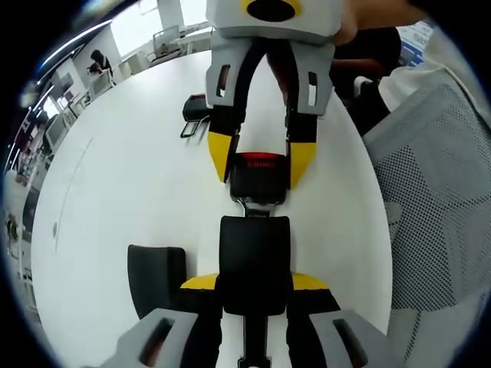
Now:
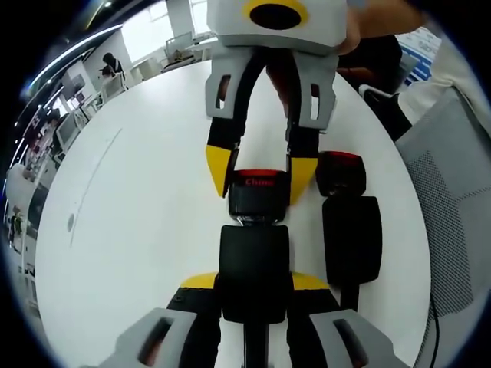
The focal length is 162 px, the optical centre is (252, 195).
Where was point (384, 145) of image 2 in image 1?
[345, 141]
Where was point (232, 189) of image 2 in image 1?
moved
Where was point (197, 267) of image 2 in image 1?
hidden
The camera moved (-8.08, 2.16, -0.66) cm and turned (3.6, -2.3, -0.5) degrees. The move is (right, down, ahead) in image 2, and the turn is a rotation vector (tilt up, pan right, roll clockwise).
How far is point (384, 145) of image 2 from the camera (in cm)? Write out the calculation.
Same point in image 1: (345, 141)
Lens distortion: too large to triangulate
Estimated depth ~ 18.6 cm
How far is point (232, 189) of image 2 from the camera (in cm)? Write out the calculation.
Same point in image 1: it moved, so can't triangulate
Estimated depth ~ 13.5 cm
